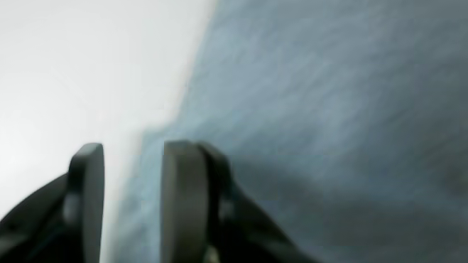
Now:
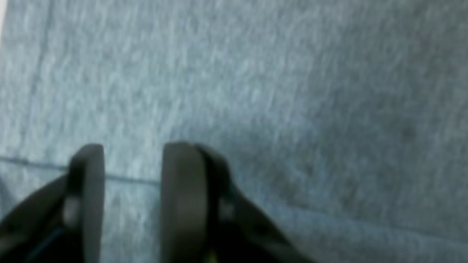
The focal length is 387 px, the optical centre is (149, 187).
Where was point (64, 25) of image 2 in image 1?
[256, 3]
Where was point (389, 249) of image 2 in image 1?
out of view
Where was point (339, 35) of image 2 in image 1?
out of view
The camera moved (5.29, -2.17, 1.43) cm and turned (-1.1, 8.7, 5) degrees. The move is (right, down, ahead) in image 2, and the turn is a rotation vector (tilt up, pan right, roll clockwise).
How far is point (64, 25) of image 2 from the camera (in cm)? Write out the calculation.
Match in image 1: (256, 3)
Lens distortion: small
Corrected for the turn = (256, 3) rotated by (1.1, -8.7, -5) degrees = (179, -7)
Parallax in x = 179 - 64 = 115 px
Pixels from centre = 179 - 149 = 30 px
Depth = (focal length * move right - pixels from centre * move ahead) / parallax = (387 * 5.29 - 30 * 1.43) / 115 = (2047.23 - 42.9) / 115 = 2004.33 / 115 = 17.4 cm
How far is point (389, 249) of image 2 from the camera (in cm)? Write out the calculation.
Match in image 1: out of view, so can't triangulate
Depth ≈ 18.7 cm
